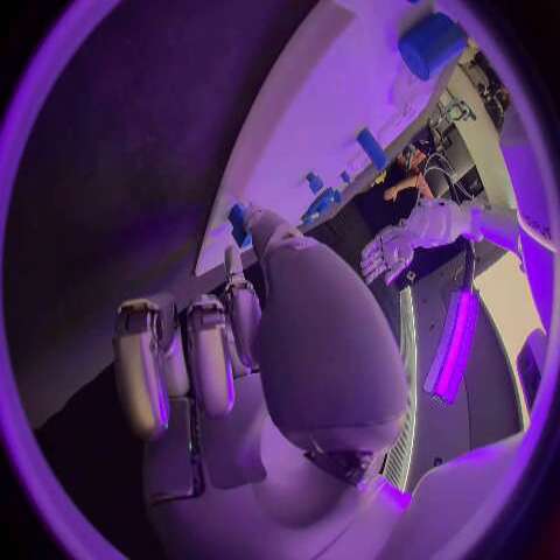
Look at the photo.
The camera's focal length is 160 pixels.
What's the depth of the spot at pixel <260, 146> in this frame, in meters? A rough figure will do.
about 0.07 meters
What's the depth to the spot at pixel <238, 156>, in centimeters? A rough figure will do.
about 8 centimeters
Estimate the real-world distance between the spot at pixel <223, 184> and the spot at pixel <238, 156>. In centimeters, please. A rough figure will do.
about 2 centimeters
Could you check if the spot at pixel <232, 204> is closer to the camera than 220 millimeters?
yep
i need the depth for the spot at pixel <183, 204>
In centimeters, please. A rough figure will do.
about 8 centimeters
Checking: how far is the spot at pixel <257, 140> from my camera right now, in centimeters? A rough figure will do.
about 7 centimeters
